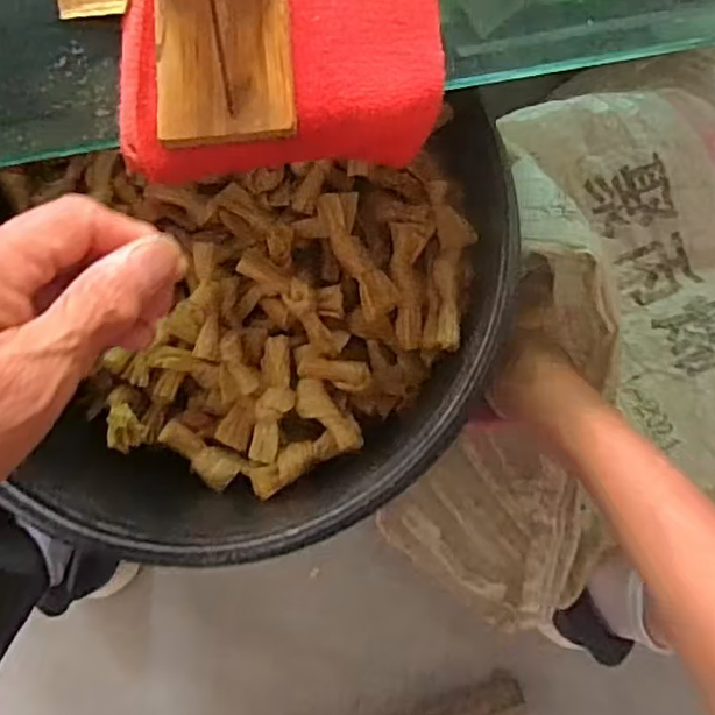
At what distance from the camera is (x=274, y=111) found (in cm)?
29.6

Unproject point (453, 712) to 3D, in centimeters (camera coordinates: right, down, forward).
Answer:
(9.0, 30.6, 75.3)

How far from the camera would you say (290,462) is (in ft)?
1.518

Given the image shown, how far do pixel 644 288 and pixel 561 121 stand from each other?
6.78 inches

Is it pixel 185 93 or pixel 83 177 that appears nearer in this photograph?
pixel 185 93

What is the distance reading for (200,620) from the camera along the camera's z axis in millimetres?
765

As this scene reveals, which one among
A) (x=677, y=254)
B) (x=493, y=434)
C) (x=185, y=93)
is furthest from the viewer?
(x=493, y=434)

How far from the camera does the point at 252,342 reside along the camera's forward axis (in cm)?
47.2

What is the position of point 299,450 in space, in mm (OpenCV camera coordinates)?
(-35, 49, 470)

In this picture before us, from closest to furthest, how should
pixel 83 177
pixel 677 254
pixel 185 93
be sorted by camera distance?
1. pixel 185 93
2. pixel 83 177
3. pixel 677 254

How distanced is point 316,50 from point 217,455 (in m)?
0.274

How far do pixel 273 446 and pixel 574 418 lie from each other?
0.182m

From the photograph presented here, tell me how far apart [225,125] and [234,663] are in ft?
1.974

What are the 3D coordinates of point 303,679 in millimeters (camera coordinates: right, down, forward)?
(-50, 282, 764)

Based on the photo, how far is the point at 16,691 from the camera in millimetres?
713

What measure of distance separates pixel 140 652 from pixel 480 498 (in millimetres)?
348

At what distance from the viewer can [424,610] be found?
29.93 inches

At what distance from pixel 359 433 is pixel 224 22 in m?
0.263

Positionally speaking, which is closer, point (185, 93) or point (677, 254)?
point (185, 93)

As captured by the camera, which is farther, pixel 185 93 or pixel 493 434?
pixel 493 434

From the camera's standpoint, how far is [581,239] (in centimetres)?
43.9

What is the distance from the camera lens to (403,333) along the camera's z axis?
447 millimetres

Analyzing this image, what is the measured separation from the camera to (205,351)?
44.7 cm
